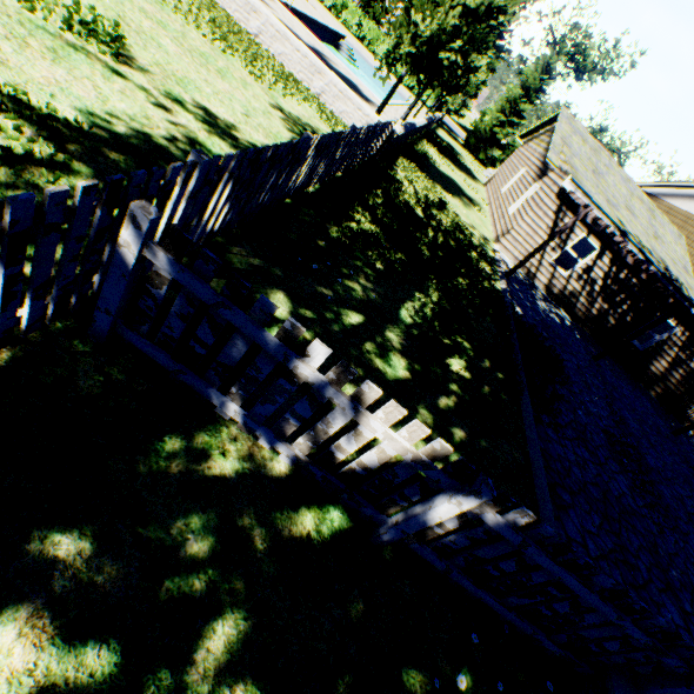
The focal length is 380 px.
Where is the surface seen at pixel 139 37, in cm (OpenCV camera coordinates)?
(-374, -557, 680)

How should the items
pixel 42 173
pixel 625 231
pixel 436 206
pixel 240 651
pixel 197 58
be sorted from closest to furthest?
pixel 240 651 → pixel 42 173 → pixel 197 58 → pixel 436 206 → pixel 625 231

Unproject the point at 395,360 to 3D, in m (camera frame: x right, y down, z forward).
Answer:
(0.71, 0.20, 5.51)

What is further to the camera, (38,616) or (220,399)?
(220,399)

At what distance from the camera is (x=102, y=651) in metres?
1.99

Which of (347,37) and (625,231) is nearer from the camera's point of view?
(625,231)

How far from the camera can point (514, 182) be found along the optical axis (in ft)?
67.0

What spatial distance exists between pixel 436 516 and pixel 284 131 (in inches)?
337

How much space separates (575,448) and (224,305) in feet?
26.2

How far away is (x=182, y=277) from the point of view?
8.04 feet

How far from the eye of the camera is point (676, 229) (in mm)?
21861

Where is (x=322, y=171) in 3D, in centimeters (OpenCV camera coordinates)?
(-46, -331, 711)

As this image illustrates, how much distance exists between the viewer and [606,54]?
60.6 meters

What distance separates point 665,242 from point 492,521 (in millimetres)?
23674

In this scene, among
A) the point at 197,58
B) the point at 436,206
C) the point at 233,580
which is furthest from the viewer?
the point at 436,206

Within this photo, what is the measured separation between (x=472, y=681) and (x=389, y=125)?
11517 millimetres

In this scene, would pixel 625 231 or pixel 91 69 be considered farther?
pixel 625 231

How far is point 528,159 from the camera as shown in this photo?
70.4ft

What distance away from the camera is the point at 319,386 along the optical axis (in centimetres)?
264

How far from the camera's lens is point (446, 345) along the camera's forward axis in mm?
6826

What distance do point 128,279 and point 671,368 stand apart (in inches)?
841

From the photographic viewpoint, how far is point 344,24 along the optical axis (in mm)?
37143

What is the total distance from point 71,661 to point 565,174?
18.0 meters
